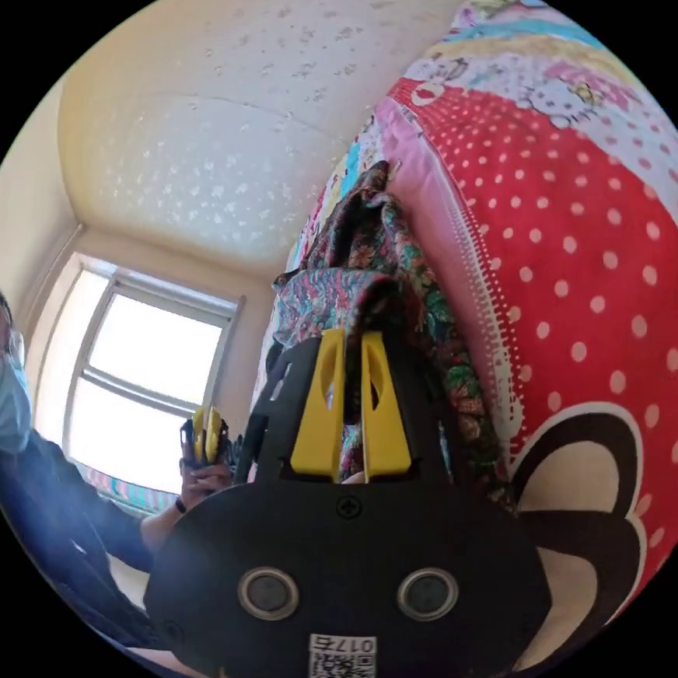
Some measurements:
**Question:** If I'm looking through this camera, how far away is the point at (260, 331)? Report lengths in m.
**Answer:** approx. 1.539 m

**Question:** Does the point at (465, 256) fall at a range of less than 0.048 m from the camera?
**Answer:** no

